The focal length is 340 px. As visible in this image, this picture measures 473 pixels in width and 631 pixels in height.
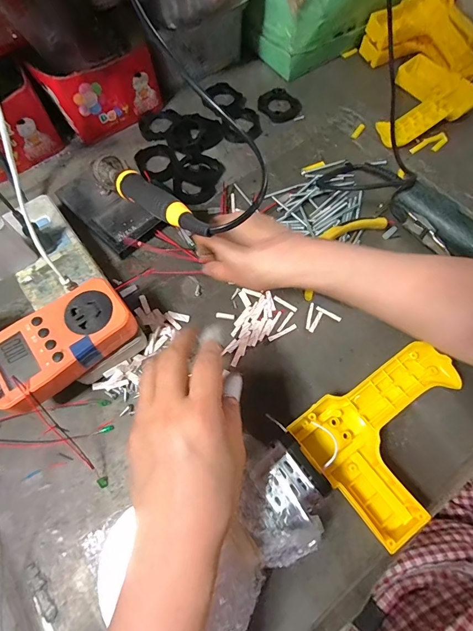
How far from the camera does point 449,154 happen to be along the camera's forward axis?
461 mm

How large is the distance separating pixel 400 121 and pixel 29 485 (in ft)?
2.016

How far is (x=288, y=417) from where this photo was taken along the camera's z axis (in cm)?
32.9

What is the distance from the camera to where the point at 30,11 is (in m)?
0.375

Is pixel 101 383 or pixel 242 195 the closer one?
pixel 101 383

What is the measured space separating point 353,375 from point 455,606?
0.184m

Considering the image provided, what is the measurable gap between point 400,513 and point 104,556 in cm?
24.5

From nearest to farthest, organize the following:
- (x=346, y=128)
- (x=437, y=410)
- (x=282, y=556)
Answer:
(x=282, y=556)
(x=437, y=410)
(x=346, y=128)

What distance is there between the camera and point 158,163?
17.79 inches

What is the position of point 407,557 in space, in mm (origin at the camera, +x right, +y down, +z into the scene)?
(164, 231, 329)

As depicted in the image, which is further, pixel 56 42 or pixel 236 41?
pixel 236 41

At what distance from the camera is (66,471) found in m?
0.313

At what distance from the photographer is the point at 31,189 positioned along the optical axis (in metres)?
0.441

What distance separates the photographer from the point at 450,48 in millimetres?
499

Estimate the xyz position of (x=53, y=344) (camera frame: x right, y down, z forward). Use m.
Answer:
(-0.155, 0.025, 0.291)

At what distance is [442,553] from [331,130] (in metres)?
0.510

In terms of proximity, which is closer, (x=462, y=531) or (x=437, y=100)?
(x=462, y=531)

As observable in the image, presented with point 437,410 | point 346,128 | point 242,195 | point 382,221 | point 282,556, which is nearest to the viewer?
point 282,556

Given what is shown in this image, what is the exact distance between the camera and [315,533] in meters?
0.269

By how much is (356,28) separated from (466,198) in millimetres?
311

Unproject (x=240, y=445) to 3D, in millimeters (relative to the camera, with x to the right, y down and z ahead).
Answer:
(3, 86, 228)

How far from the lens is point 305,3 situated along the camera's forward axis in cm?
44.6

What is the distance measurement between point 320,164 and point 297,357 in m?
0.266
